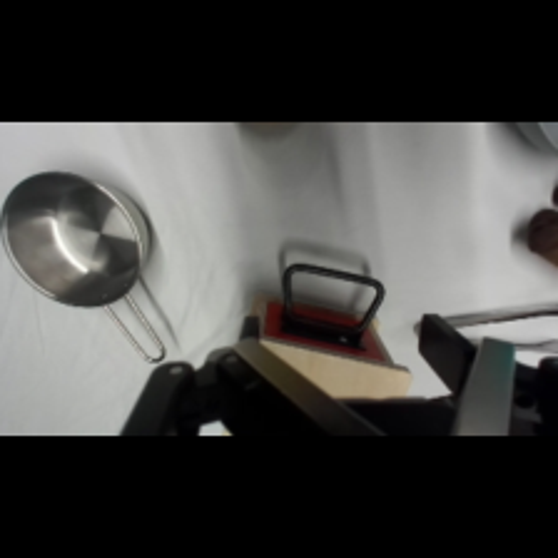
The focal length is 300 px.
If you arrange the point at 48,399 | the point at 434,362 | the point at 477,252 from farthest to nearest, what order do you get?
the point at 48,399
the point at 477,252
the point at 434,362

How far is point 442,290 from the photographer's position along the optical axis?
14.08 inches

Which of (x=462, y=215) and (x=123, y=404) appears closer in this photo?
(x=462, y=215)

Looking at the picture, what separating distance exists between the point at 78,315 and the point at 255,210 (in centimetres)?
25.5

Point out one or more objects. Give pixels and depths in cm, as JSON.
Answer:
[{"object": "drawer", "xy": [327, 327], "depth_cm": 31.1}, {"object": "tan wooden box", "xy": [335, 369], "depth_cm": 26.8}, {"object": "steel pan", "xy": [73, 237], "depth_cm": 33.6}]

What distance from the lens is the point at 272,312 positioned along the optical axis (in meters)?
0.329

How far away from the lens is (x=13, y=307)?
36.9 cm

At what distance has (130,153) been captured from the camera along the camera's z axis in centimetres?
30.8

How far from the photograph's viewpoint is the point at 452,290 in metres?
0.357

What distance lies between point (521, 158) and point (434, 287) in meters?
0.156

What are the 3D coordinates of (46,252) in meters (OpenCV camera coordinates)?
(-0.254, -0.033, 0.328)

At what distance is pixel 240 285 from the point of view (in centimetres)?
35.8

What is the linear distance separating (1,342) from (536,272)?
661 mm

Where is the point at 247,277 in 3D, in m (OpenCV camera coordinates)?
(-0.038, -0.006, 0.354)

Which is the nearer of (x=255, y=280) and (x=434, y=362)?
(x=434, y=362)

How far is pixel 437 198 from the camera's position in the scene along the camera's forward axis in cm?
32.1

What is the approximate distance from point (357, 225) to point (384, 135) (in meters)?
0.092

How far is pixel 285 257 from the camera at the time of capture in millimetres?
346
